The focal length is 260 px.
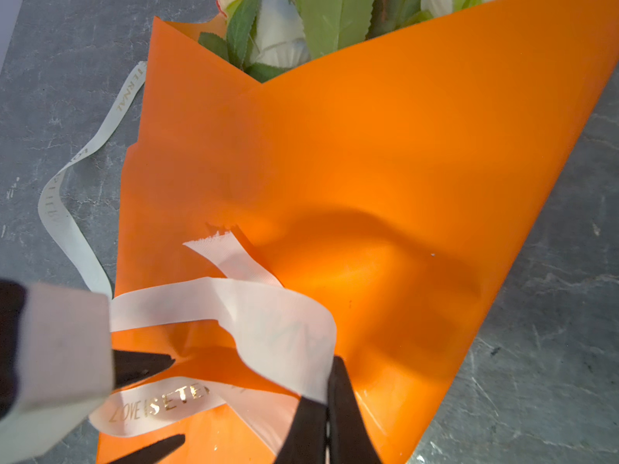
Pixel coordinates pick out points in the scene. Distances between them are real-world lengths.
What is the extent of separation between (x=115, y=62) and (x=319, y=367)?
38.9cm

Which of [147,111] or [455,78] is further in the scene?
[147,111]

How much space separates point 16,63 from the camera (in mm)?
420

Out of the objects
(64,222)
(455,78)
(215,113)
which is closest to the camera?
(455,78)

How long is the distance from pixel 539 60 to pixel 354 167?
0.264 ft

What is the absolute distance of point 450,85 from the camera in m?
0.103

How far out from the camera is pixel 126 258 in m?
0.211

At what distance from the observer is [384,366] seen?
0.125 metres

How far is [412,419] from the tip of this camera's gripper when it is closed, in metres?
0.061

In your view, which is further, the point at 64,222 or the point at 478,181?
the point at 64,222

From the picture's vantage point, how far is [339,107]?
0.122m

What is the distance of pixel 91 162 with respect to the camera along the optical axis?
1.017ft

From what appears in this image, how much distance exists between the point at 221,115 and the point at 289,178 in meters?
0.062

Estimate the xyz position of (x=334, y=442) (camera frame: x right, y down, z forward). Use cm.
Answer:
(0.6, 4.4, 6.0)

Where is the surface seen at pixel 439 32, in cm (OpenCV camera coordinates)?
(5.4, -7.7, 10.1)

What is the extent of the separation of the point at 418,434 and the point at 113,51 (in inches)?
17.45

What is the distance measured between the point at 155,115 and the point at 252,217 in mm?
111

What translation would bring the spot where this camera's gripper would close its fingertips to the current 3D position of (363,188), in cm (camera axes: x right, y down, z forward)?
(2.1, -6.7, 2.7)

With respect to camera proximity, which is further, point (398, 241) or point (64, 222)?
point (64, 222)

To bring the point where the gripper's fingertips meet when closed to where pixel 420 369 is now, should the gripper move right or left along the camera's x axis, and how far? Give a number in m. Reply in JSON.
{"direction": "right", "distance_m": 0.046}

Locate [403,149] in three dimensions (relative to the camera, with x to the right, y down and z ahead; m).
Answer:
(0.043, -0.035, 0.114)

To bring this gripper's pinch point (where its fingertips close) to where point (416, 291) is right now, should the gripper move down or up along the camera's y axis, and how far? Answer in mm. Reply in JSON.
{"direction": "up", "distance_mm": 22}

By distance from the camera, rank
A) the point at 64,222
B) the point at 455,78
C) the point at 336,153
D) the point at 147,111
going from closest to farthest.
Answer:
the point at 455,78, the point at 336,153, the point at 147,111, the point at 64,222

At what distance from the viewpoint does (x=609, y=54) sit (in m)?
0.088

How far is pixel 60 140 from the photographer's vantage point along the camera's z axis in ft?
1.124

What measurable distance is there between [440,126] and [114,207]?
0.312 meters

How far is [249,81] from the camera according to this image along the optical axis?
0.147 metres
